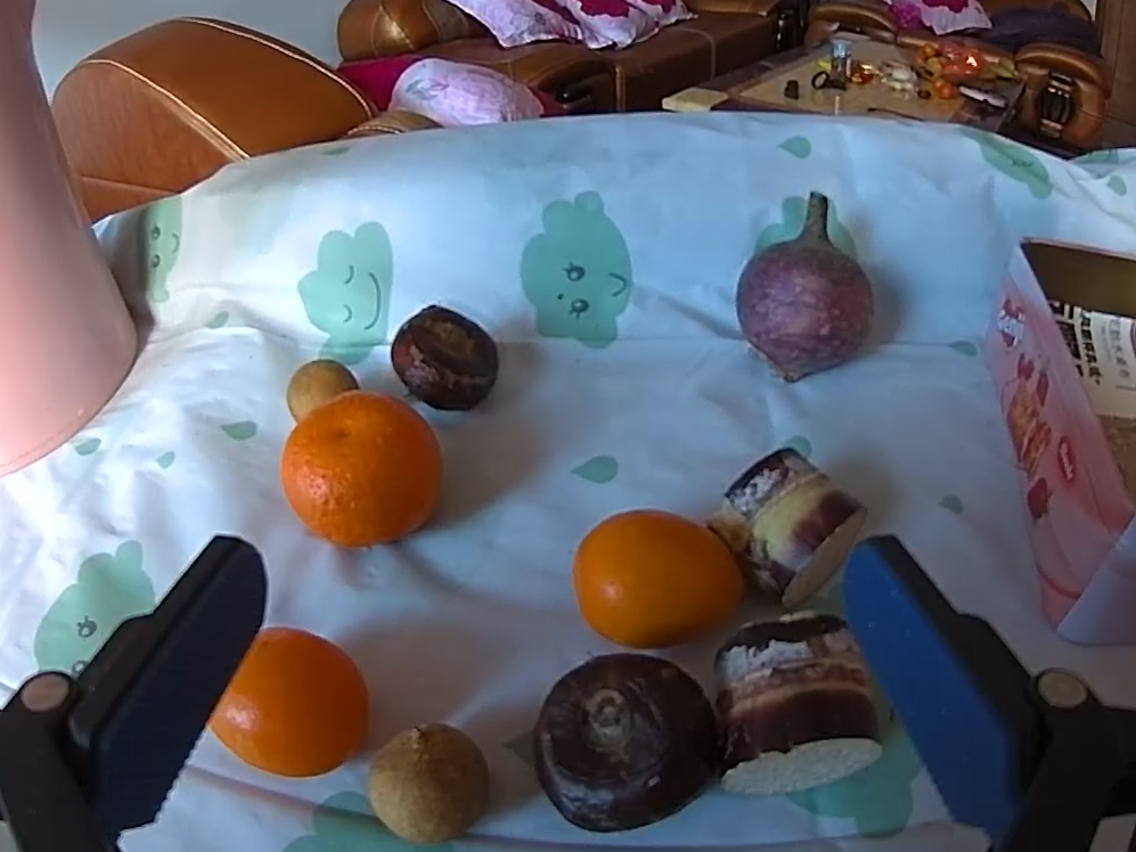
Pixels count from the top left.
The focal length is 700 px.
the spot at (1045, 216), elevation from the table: 44 mm
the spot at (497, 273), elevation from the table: 17 mm
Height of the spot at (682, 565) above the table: 23 mm
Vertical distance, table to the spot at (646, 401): 0 mm
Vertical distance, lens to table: 156 mm
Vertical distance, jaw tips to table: 52 mm
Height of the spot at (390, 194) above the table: 46 mm
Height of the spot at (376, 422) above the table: 32 mm
